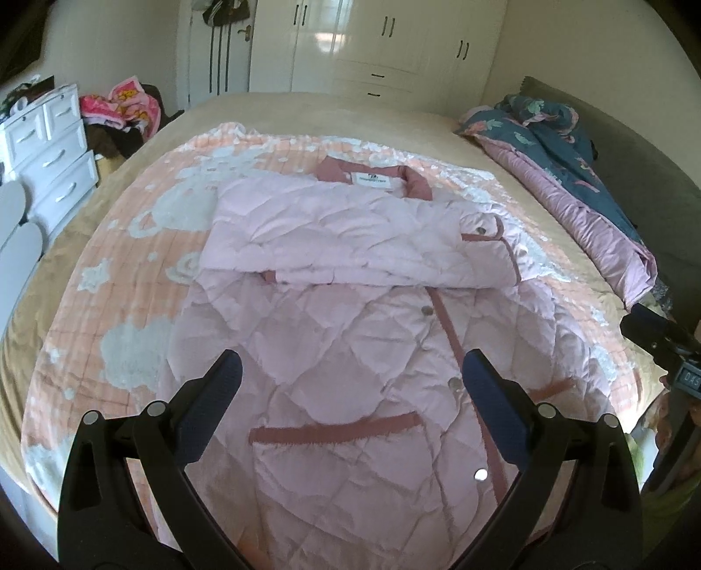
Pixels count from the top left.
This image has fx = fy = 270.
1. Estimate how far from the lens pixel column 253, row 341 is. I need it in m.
The distance from the camera to pixel column 253, row 341 is 0.242 m.
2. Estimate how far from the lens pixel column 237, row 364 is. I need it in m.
The distance from the camera to pixel column 237, row 364 is 0.101 m.
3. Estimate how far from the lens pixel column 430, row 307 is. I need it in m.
The distance from the camera to pixel column 430, row 307 is 0.320 m.
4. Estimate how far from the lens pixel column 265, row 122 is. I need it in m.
The distance from the camera to pixel column 265, row 122 is 0.795 m.
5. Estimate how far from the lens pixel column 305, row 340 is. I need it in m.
The distance from the camera to pixel column 305, row 340 is 0.255 m.
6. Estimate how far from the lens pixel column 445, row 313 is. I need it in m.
The distance from the camera to pixel column 445, row 313 is 0.316 m.
